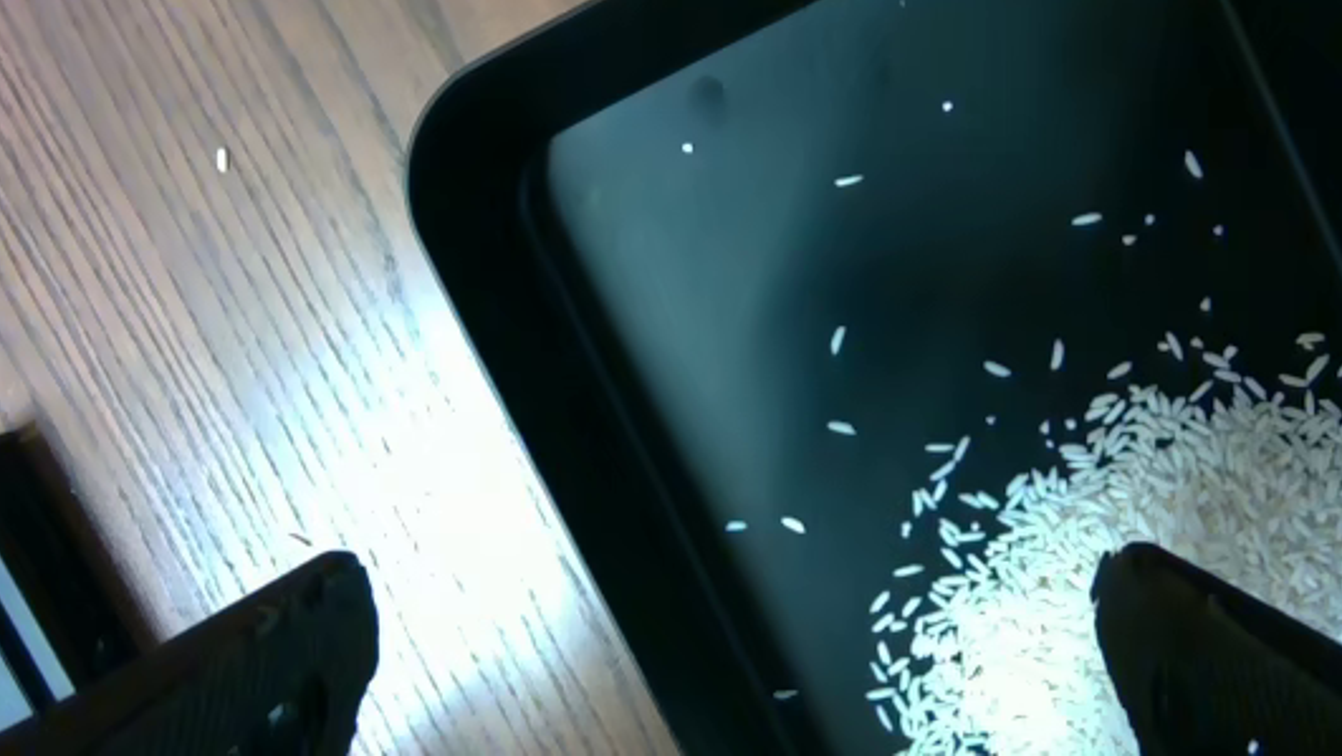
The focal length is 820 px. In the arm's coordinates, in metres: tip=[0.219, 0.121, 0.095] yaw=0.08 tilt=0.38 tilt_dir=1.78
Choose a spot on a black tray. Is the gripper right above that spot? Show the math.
Black tray: pixel (496, 175)
Where the gripper would land: (746, 411)
Gap right in the image ~ -0.058 m
Gap up in the image ~ 0.055 m
Image right, in the arm's axes = (cos(yaw), sin(yaw)) = (cos(0.08), sin(0.08)) = (0.997, 0.080)
Image up, in the arm's axes = (-sin(yaw), cos(yaw)) = (-0.080, 0.997)
Move = gap right * image right + gap up * image up = -0.058 * (0.997, 0.080) + 0.055 * (-0.080, 0.997) = (-0.062, 0.050) m
Goal = tip + move = (0.219, 0.121) + (-0.062, 0.050) = (0.157, 0.171) m
Length of the move = sqrt((-0.062)**2 + 0.050**2) = 0.080 m
Lined up (within 0.02 m)? 0.080 >= 0.02, so no
